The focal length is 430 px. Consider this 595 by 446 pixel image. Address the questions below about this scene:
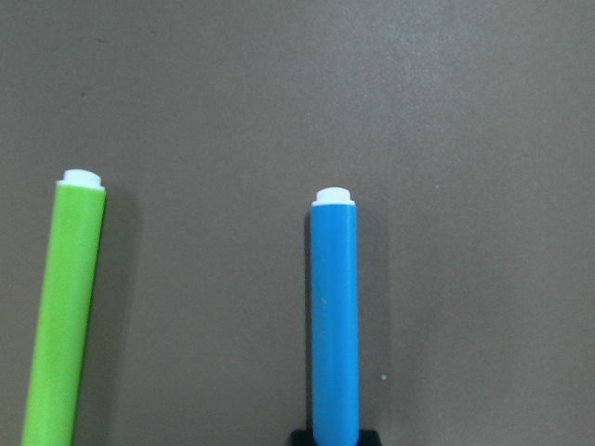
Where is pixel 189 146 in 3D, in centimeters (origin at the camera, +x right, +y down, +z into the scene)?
(-4.1, -2.9, 16.3)

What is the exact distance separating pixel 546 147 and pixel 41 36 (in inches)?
7.83

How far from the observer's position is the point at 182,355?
0.518ft

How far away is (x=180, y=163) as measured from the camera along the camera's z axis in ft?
0.53

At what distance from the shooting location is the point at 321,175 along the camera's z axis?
6.39 inches

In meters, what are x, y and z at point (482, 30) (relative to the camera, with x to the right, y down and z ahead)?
(0.071, -0.074, 0.166)

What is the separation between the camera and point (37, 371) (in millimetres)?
146

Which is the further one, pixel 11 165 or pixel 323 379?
pixel 11 165

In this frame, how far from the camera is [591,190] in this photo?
0.16 m

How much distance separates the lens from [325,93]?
0.539ft

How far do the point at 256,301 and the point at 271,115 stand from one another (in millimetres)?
71

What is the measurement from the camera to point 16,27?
16.6cm

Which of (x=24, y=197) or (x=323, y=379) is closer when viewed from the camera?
(x=323, y=379)

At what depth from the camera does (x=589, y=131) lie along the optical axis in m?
0.16

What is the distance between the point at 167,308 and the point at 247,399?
0.146 ft

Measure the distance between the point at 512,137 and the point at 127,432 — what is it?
0.593ft

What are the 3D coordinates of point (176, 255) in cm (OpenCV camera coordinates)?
(-4.5, 1.3, 16.0)

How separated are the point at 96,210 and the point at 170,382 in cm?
6.8

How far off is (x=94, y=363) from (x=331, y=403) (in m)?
0.09

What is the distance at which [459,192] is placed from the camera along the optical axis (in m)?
0.16
